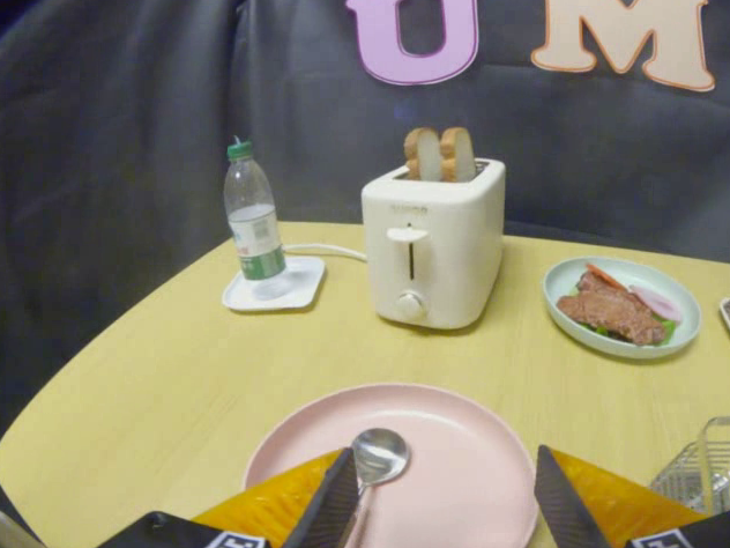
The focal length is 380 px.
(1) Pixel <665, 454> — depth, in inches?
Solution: Estimated at 7.9 in.
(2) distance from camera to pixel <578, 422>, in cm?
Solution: Depth: 26.0 cm.
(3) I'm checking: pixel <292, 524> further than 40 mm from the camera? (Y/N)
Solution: Y
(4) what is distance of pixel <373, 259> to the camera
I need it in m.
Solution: The depth is 0.398 m.
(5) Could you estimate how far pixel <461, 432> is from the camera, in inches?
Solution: About 10.5 in.
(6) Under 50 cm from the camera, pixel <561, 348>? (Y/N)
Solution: Y
